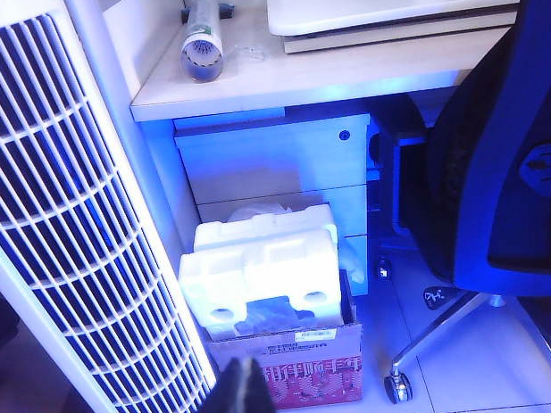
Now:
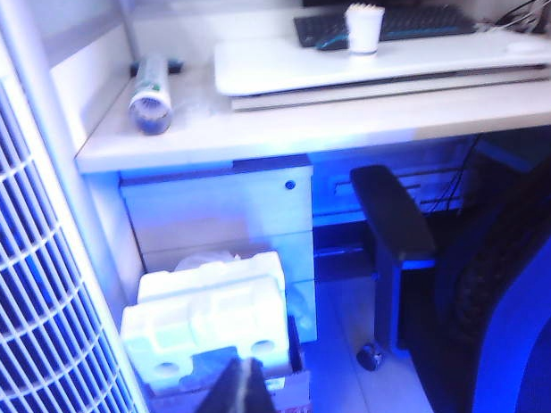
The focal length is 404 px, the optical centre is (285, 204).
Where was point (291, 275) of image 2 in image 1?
[343, 229]
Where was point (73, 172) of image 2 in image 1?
[129, 120]
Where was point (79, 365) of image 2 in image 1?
[140, 306]
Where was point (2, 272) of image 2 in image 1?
[63, 214]
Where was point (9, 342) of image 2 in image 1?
[74, 282]
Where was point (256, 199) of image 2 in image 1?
[309, 150]
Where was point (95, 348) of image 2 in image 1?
[154, 291]
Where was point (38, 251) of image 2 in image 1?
[97, 194]
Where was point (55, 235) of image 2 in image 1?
[113, 179]
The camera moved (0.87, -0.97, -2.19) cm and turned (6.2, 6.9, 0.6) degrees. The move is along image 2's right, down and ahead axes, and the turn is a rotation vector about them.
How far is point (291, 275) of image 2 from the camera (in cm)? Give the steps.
Match in image 1: (343, 229)
Lens distortion: small
Corrected for the turn = (343, 229) rotated by (-6.2, -6.9, -0.6) degrees = (295, 273)
Disparity in x = 295 - 291 = 4 px, too small to triangulate
Estimated depth ≈ 101.7 cm
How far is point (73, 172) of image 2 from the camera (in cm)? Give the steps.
Match in image 1: (129, 120)
Lens distortion: small
Corrected for the turn = (129, 120) rotated by (-6.2, -6.9, -0.6) degrees = (73, 163)
Disparity in y = 163 - 172 = -9 px, too small to triangulate
Estimated depth ≈ 60.0 cm
